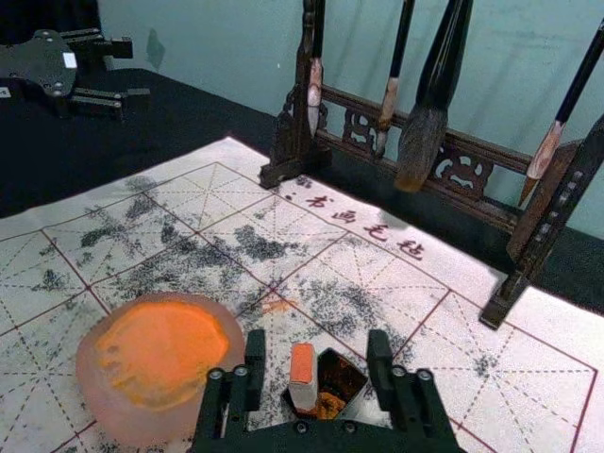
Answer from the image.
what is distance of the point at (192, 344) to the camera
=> Approximately 225 millimeters
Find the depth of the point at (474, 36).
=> Approximately 353 millimeters
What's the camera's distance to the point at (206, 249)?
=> Approximately 321 millimeters
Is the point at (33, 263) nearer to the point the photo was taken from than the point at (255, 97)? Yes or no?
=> Yes
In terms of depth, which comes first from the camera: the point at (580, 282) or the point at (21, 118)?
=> The point at (580, 282)
